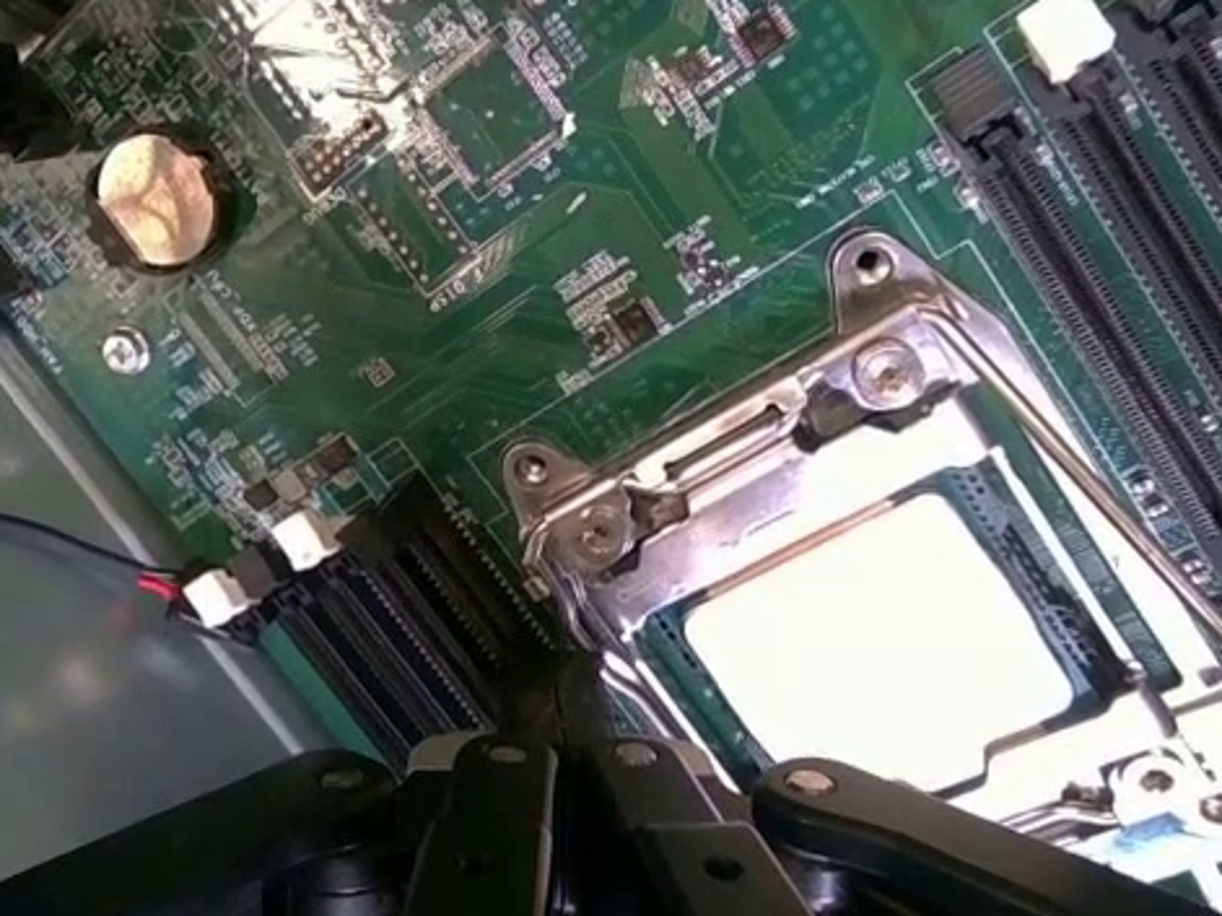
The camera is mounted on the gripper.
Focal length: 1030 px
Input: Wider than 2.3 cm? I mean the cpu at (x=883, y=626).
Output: Yes.
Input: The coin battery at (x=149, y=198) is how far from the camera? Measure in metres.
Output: 0.155
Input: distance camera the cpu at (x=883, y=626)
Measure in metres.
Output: 0.144
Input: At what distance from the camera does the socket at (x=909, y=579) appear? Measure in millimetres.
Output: 141
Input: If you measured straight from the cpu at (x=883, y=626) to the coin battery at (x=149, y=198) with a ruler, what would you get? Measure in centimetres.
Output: 12.5
